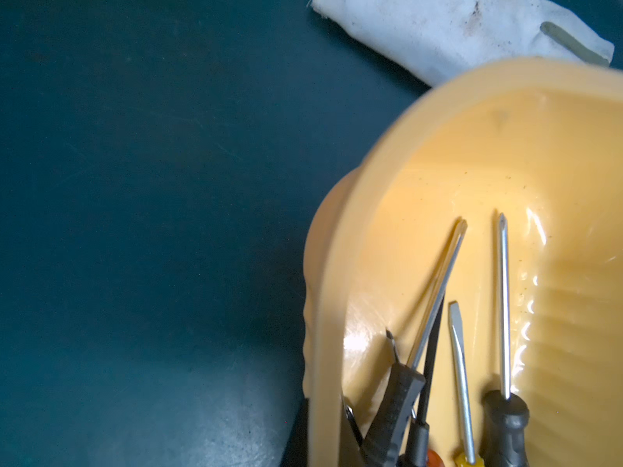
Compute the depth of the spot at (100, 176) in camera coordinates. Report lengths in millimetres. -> 128 millimetres, roughly.
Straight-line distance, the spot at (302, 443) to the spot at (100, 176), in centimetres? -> Just about 14 centimetres.
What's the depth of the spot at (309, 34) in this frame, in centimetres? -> Estimated at 16 centimetres.
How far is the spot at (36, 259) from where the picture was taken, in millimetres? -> 119 millimetres from the camera.
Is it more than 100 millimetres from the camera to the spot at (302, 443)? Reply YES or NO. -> NO.
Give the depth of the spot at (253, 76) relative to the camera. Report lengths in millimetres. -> Around 150 millimetres.
